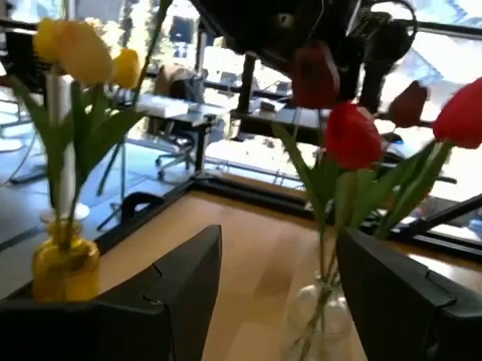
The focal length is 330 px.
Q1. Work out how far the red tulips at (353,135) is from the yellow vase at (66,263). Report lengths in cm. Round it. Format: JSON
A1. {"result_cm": 32}

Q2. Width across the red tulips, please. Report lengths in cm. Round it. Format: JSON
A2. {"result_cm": 3}

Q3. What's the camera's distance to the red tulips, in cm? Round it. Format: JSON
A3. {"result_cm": 18}

